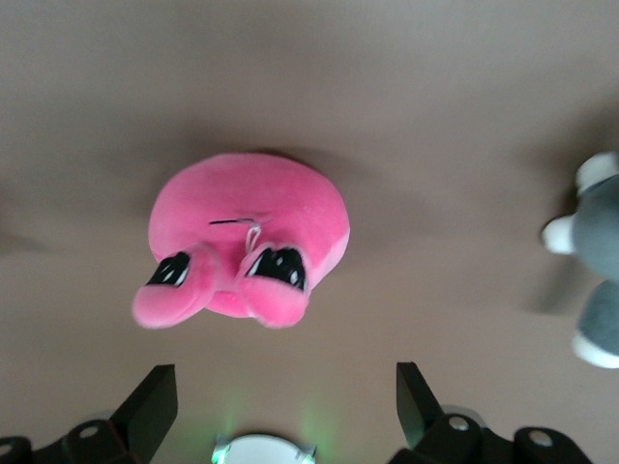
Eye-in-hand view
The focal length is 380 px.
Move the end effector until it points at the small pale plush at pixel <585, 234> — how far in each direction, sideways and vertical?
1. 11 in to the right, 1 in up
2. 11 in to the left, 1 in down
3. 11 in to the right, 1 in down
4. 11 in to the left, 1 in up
1. 11 in to the right, 1 in up
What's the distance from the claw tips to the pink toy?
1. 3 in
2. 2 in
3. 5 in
3. 5 in
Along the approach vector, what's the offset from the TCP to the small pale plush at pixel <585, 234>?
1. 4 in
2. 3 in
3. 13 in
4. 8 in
4. 8 in
